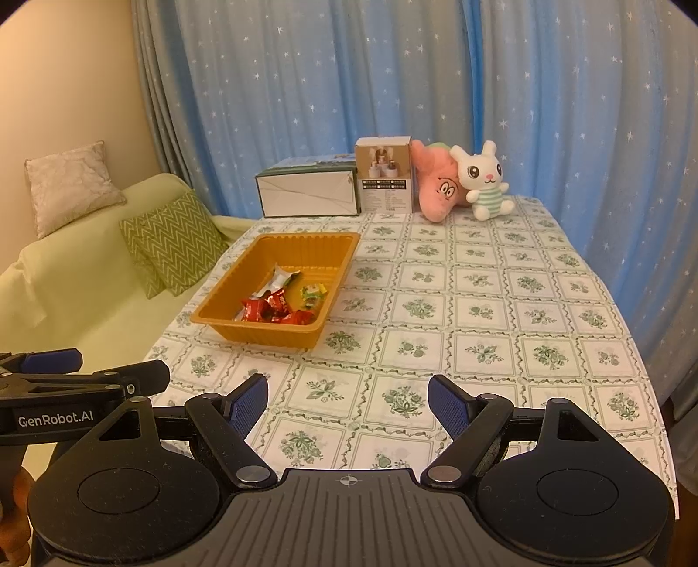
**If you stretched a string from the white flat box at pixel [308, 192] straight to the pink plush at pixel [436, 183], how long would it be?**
32.4 centimetres

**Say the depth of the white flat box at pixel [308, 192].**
80.3 centimetres

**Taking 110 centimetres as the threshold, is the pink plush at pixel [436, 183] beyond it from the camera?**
no

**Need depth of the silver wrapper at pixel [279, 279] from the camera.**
57.8 centimetres

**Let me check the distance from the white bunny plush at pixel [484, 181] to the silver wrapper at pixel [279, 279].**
50.6 centimetres

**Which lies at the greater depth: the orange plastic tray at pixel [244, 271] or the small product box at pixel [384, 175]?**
the small product box

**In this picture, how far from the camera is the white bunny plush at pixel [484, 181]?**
66.9 centimetres

